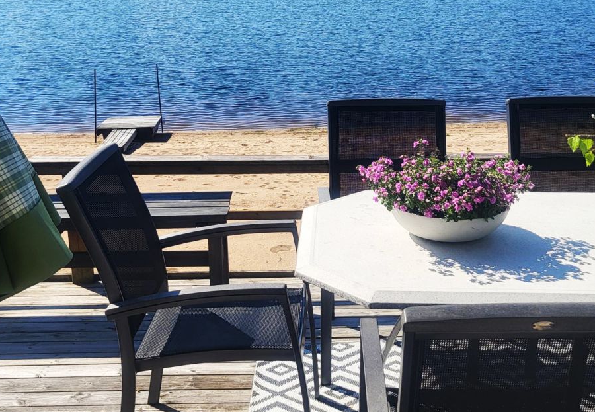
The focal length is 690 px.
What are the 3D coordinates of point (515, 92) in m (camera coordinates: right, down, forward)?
(4.67, -2.41, 14.40)

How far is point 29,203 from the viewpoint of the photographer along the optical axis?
4.85 ft

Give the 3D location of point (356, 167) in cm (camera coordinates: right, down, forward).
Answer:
(25, -16, 292)

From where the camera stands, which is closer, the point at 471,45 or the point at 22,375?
the point at 22,375

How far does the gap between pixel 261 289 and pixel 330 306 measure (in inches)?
26.2

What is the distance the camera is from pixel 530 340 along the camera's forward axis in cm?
110

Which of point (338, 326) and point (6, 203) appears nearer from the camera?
point (6, 203)

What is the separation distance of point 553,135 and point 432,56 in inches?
662

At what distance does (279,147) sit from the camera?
10024 mm

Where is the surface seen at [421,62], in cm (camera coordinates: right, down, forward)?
(334, -387, 1830)

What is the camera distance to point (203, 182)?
27.4ft

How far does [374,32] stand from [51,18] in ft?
45.2

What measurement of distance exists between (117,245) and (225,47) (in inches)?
793

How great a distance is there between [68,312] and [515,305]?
266 centimetres

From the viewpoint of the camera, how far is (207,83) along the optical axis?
16.2 metres

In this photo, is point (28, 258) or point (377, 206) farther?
point (377, 206)

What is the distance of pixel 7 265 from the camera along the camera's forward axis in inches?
58.6

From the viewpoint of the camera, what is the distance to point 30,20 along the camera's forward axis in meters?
28.6

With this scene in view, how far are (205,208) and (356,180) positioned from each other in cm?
77

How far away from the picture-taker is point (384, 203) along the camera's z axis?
1993 mm

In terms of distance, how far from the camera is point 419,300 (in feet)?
5.59

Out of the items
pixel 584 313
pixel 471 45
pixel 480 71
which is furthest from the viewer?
pixel 471 45

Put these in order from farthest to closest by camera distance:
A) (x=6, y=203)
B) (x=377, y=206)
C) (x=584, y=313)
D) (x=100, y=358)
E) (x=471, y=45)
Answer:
(x=471, y=45) > (x=100, y=358) > (x=377, y=206) > (x=6, y=203) > (x=584, y=313)
